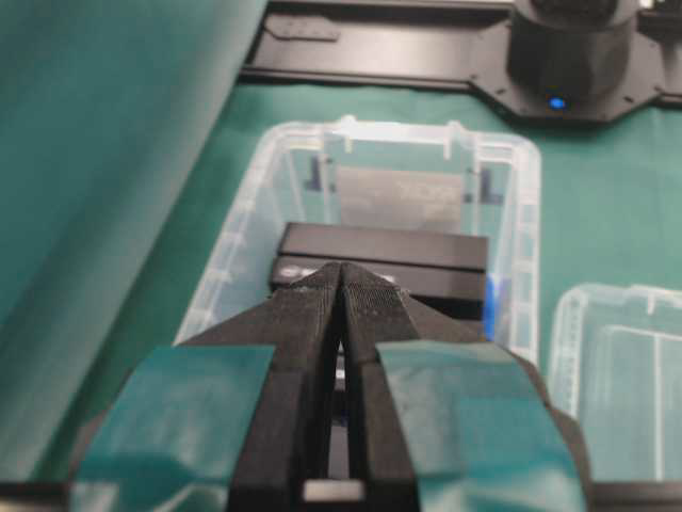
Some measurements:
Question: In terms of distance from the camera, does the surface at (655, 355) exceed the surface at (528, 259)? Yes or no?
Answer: yes

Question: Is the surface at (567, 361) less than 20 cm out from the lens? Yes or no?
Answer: no

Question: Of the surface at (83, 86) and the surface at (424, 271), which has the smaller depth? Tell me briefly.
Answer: The surface at (424, 271) is closer to the camera.

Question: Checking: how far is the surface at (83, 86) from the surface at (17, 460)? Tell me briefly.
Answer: Around 28.1 cm.

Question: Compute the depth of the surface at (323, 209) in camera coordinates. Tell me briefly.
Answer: That's 51.9 cm.

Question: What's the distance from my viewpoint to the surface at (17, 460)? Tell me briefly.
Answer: Close to 47.6 cm.

